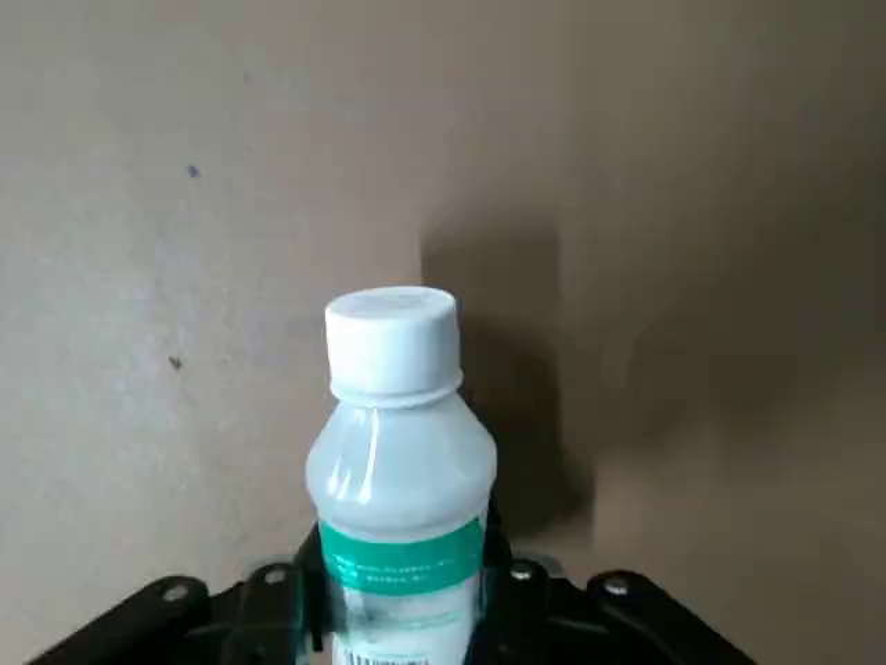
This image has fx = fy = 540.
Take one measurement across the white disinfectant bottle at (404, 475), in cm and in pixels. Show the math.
Physical span ≈ 4.1 cm
Edges: (306, 475), (493, 475)
Span in the image = 493 − 306 = 187 px
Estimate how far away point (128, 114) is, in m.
0.132
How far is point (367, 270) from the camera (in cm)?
14.0
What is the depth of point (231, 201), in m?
0.137
